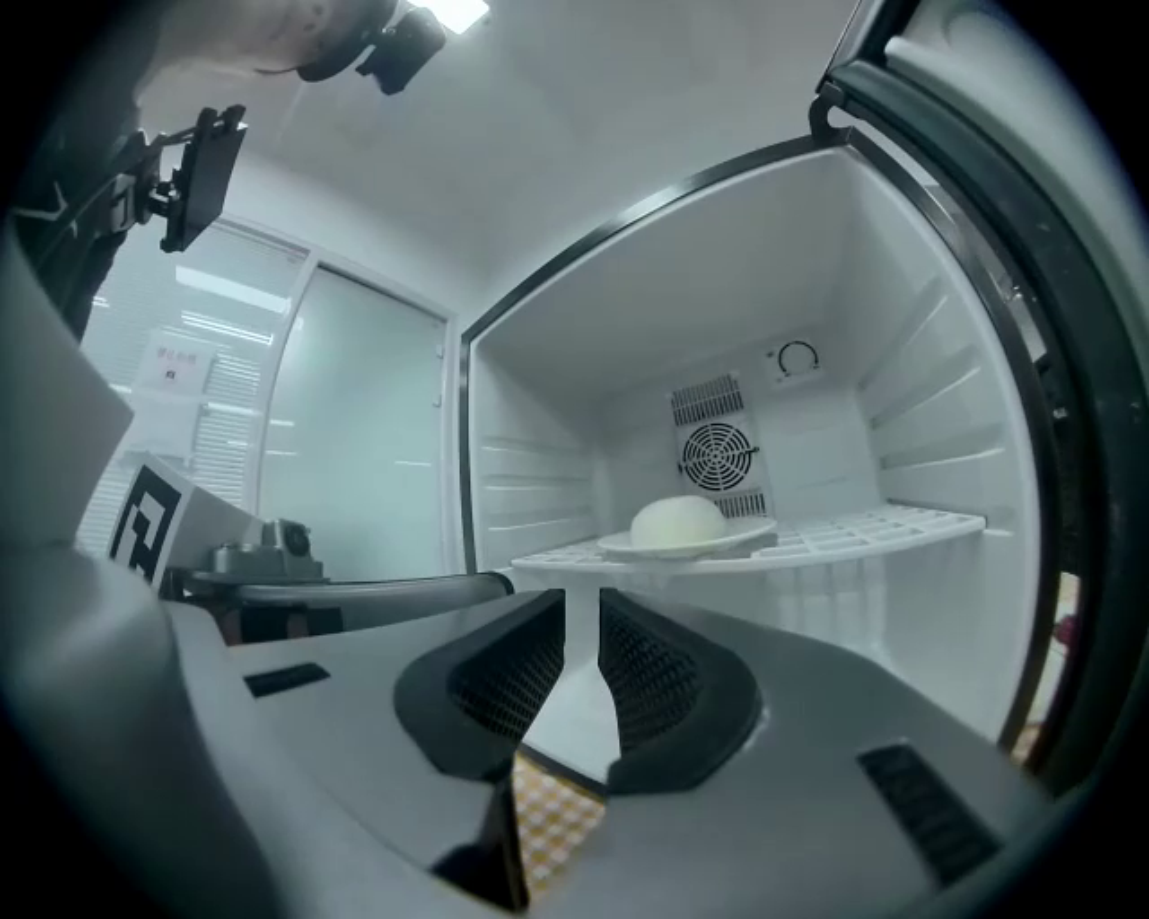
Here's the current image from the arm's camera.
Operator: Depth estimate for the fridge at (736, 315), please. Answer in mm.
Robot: about 241mm
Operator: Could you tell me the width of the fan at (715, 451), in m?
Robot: about 0.081m
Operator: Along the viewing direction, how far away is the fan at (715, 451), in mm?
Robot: about 300mm
